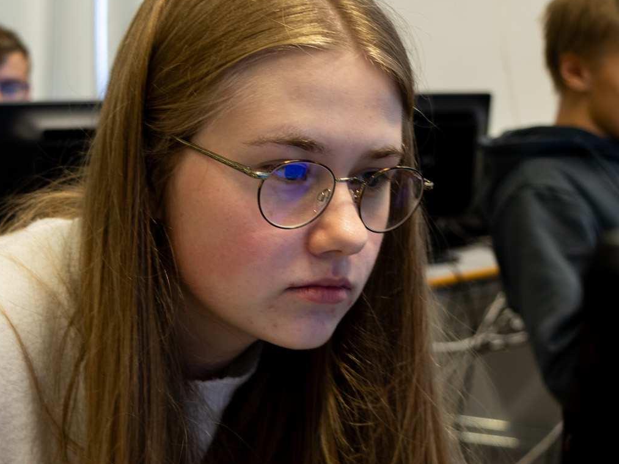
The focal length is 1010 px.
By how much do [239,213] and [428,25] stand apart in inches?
126

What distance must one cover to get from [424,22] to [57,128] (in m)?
2.21

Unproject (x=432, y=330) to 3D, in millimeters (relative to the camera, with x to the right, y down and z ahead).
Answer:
(119, 96, 1001)

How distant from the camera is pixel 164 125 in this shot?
82 cm

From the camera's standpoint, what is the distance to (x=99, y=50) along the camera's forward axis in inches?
189

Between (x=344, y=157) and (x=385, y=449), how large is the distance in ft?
0.97

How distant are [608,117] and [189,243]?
4.54 feet

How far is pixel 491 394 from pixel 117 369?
2.86 meters

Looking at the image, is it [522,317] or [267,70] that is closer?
[267,70]

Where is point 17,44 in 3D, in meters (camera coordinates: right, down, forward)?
(-0.83, -0.54, 2.81)

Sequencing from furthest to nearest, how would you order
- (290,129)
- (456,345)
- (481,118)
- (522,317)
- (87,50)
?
(87,50), (481,118), (522,317), (456,345), (290,129)

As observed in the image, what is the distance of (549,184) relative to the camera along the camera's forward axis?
6.22 feet

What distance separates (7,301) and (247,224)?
213 mm

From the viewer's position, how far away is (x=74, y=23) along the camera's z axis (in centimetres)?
481

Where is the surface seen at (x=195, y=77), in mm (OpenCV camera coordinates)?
(-92, -124, 804)

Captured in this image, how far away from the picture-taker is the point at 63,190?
3.61 feet

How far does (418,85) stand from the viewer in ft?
3.08

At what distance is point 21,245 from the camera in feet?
2.93

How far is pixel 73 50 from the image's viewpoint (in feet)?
15.8

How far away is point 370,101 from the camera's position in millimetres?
813

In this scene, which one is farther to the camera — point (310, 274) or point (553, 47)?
point (553, 47)

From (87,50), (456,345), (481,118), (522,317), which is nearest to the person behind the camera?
(456,345)

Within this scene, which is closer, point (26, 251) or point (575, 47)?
point (26, 251)
